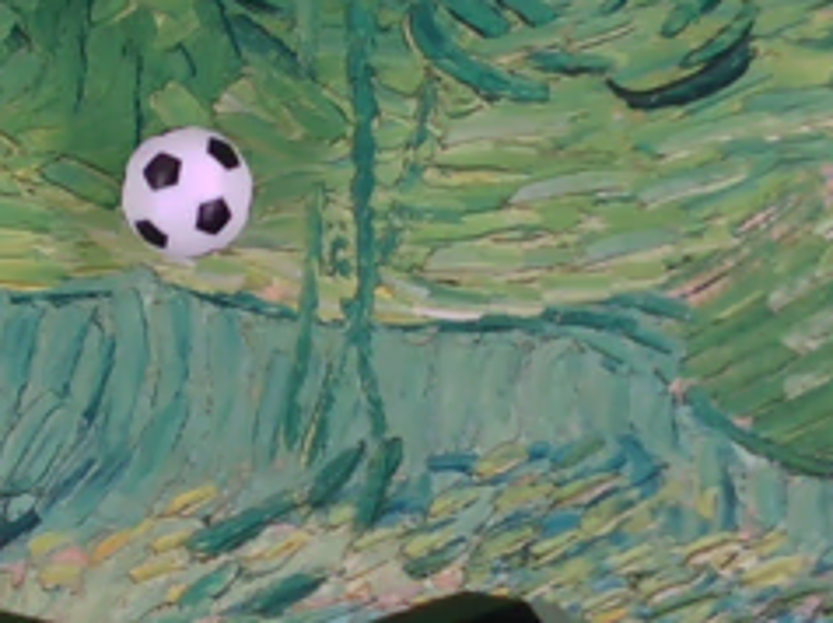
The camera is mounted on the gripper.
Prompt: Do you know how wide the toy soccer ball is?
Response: 3.3 cm

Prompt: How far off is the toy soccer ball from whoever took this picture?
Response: 41.2 cm

